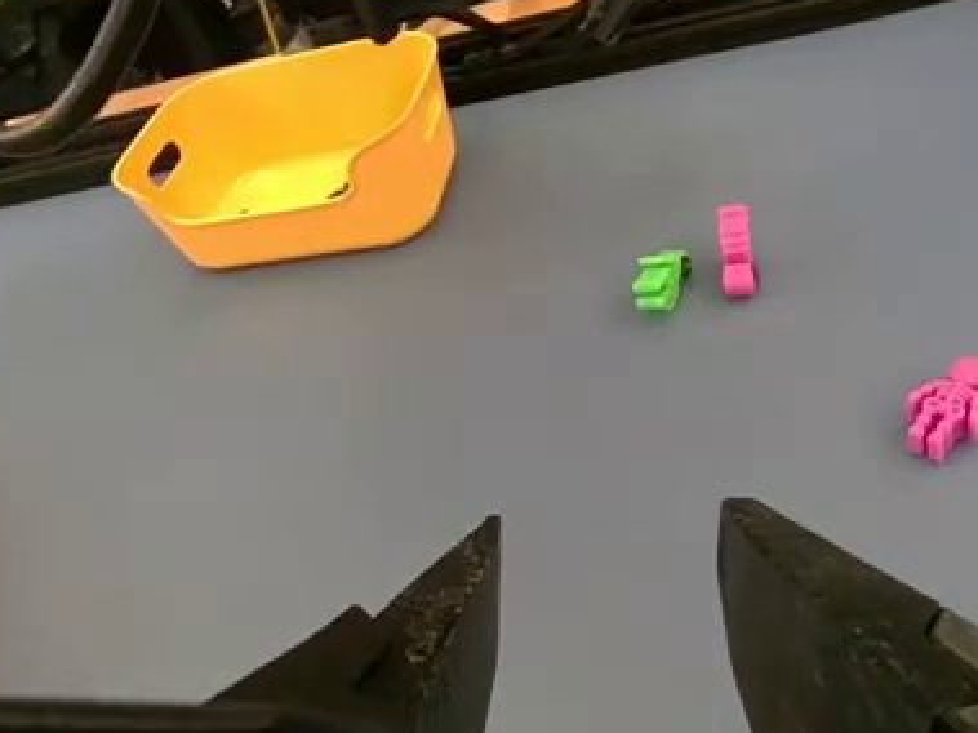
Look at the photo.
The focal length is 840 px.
The side offset from the fingertips to the green trinket located at <659, 280> works out to 41 millimetres right.
The approach depth from the fingertips to the green trinket located at <659, 280> is about 198 millimetres.
